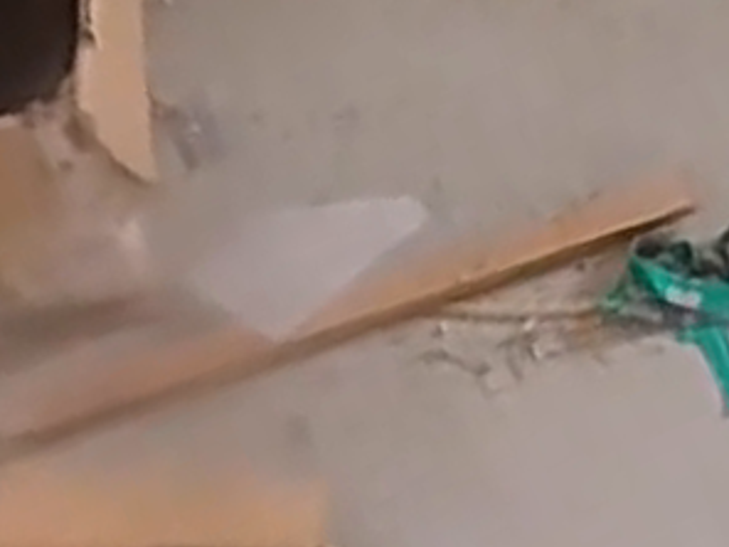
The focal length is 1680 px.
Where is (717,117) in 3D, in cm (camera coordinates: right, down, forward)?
(34.7, -15.3, 164.4)

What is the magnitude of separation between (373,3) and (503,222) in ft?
0.931

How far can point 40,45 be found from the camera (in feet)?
5.044

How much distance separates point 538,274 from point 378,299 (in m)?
0.153

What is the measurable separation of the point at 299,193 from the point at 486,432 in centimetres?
31.2

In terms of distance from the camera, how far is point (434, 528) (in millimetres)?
1456

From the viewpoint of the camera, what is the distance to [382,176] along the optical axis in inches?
64.85

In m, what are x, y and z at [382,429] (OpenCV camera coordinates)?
(0.017, 0.140, 1.499)

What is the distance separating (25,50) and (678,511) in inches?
27.93

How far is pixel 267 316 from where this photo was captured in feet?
5.217

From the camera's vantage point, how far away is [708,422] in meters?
1.501

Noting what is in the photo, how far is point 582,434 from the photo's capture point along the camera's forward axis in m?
1.506

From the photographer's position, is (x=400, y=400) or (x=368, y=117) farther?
(x=368, y=117)

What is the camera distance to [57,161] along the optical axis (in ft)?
4.378

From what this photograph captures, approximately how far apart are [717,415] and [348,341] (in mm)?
351

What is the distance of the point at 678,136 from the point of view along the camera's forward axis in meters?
1.629

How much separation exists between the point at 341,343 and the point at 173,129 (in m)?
0.279

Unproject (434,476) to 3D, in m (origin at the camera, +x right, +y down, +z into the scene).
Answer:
(0.062, 0.179, 1.475)

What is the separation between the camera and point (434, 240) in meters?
1.615
